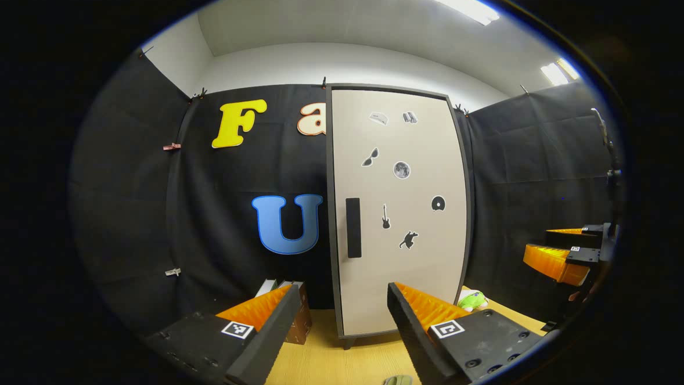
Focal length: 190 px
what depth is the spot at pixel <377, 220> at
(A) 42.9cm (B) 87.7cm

A

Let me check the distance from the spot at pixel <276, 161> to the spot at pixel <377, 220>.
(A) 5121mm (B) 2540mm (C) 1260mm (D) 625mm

D

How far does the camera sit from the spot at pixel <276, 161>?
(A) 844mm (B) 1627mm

A

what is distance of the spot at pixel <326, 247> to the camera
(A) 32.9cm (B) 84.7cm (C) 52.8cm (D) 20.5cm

B

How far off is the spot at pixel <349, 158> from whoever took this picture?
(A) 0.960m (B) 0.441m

B

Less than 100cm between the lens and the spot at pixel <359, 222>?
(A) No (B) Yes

B

